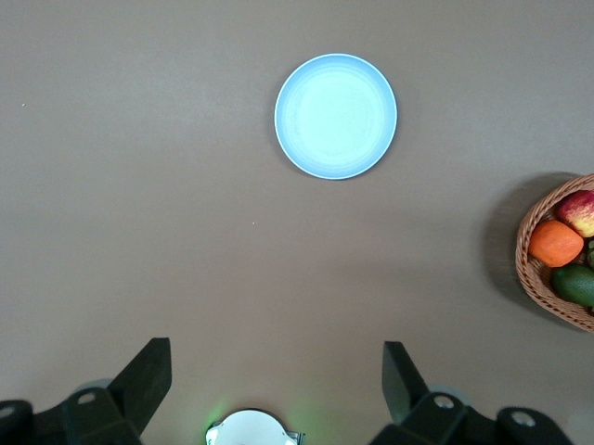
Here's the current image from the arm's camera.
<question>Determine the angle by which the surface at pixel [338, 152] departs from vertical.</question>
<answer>About 87°</answer>
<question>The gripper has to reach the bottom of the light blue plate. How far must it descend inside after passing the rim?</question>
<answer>About 14 mm</answer>
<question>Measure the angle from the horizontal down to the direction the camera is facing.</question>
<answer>About 79°</answer>
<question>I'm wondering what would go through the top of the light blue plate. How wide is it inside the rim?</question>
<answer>About 184 mm</answer>
